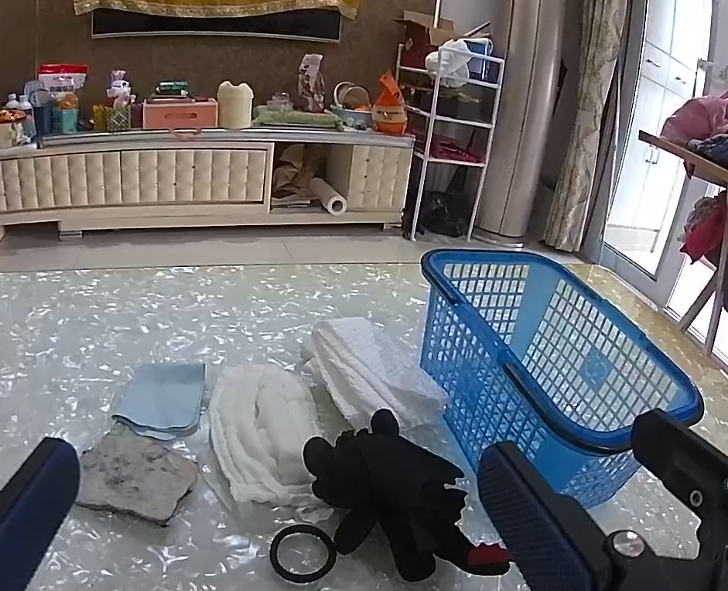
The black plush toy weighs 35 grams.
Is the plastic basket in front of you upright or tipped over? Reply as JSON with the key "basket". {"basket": "upright"}
how far is the light blue cloth at (165, 397) from the white fluffy cloth at (264, 432) in real life
Answer in inches. Answer in JSON. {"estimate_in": 4.1}
Calculate the distance from the grey rag at (133, 474) to the white folded towel at (367, 376). Answer in inches. Answer in JSON. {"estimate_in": 8.1}
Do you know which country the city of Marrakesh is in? Morocco
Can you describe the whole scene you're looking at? I'm looking across a shiny, pale patterned surface with several cloths, a black plush toy, a black ring and a blue plastic basket on it. Behind it is a long cream cabinet with assorted household items on top, next to a white shelf rack. Curtains and a bright glass door are on the right.
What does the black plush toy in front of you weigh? The black plush toy weighs 35 grams.
From where this photo was taken, how far away is the grey rag at (133, 474)? Answer in inches. Answer in JSON. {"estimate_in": 12.2}
